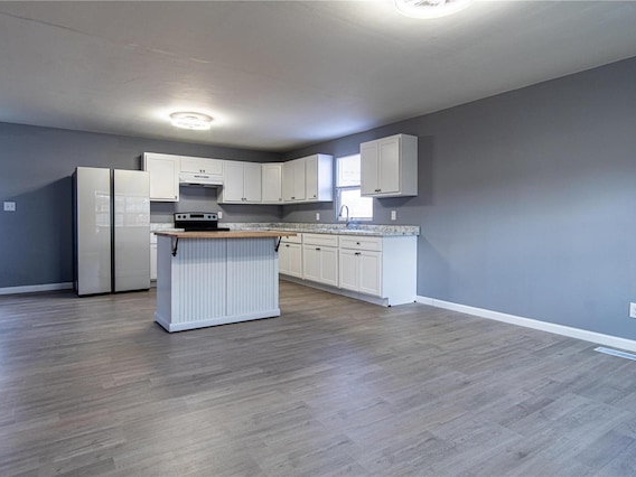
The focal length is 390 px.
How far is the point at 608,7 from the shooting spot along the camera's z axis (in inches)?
99.4

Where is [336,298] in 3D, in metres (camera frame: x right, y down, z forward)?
(0.26, 0.85, 5.52)

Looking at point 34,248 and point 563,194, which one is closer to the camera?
point 563,194

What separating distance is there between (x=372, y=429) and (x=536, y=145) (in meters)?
3.31

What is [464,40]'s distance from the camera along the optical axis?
298 centimetres

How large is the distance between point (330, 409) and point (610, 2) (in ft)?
10.0

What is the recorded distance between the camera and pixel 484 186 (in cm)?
444

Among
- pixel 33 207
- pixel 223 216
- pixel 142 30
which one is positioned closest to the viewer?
pixel 142 30

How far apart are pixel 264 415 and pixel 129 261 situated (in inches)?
174

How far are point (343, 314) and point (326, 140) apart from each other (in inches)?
135

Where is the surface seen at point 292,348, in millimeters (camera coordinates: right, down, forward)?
(-217, 943, 3319)

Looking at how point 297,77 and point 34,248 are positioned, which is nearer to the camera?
point 297,77

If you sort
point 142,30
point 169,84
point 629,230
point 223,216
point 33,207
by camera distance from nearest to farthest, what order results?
1. point 142,30
2. point 629,230
3. point 169,84
4. point 33,207
5. point 223,216

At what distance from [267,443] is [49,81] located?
4.01m

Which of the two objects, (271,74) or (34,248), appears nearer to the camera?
(271,74)

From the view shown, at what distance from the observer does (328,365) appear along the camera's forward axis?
294cm

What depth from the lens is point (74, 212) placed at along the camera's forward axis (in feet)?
19.4

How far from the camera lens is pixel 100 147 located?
20.3 feet

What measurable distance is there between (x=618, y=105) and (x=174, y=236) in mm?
4093

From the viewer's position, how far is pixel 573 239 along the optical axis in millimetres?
3685

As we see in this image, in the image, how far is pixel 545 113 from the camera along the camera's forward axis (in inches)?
152

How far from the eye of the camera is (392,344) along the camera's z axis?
3.45m

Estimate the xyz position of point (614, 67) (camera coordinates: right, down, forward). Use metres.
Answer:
(2.56, -1.48, 3.40)
